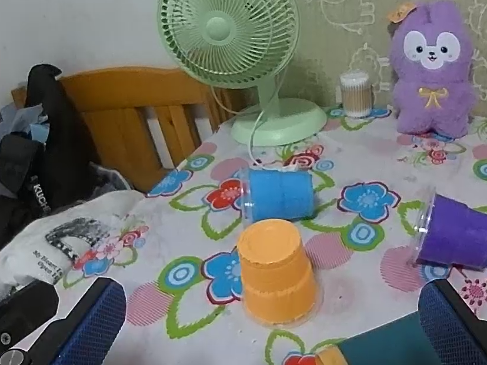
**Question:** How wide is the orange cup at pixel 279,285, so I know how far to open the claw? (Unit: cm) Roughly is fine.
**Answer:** About 6cm, judging by the image.

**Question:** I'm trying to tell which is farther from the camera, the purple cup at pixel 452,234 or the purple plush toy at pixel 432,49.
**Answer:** Looks like the purple plush toy.

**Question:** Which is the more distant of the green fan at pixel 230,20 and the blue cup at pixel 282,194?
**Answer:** I'd go with the green fan.

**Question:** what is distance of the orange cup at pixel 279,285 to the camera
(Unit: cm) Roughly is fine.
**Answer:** The orange cup at pixel 279,285 sits about 28cm away.

